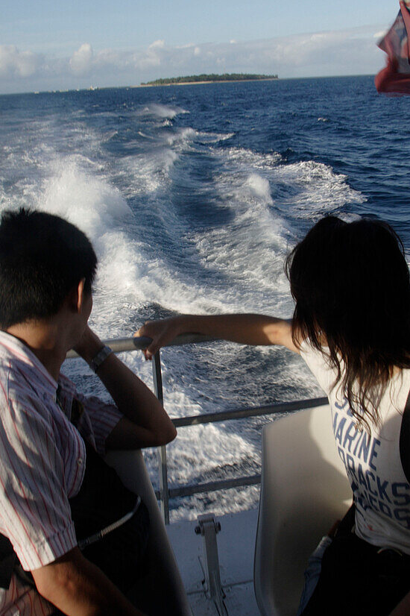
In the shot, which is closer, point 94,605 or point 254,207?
point 94,605

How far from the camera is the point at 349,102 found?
4579 cm

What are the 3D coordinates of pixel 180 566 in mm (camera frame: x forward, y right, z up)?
(1699, -66, -714)

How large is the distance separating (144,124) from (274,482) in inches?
878

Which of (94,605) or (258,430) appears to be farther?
(258,430)

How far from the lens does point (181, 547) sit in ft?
5.82

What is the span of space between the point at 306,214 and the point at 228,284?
156 inches

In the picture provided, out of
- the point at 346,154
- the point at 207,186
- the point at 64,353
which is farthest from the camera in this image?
the point at 346,154

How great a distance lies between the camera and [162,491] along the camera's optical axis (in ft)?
5.99

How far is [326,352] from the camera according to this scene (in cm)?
127

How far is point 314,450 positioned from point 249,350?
4.07 metres

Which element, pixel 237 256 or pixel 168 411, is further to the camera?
pixel 237 256

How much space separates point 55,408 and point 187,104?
148 feet

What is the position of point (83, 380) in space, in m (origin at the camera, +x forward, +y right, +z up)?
(4.87, -0.96, -0.57)

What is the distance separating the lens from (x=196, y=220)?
11.0m

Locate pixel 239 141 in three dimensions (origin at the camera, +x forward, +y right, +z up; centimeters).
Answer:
(2054, 117, 563)

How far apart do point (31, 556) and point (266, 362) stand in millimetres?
4442

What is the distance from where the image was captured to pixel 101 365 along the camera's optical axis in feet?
4.86

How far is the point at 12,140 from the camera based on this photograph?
17.7m

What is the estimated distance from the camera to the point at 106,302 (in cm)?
718

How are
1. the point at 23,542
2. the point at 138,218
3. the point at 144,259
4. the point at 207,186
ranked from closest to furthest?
1. the point at 23,542
2. the point at 144,259
3. the point at 138,218
4. the point at 207,186

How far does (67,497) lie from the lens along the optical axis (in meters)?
1.05

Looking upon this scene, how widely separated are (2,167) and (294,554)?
13.9 m
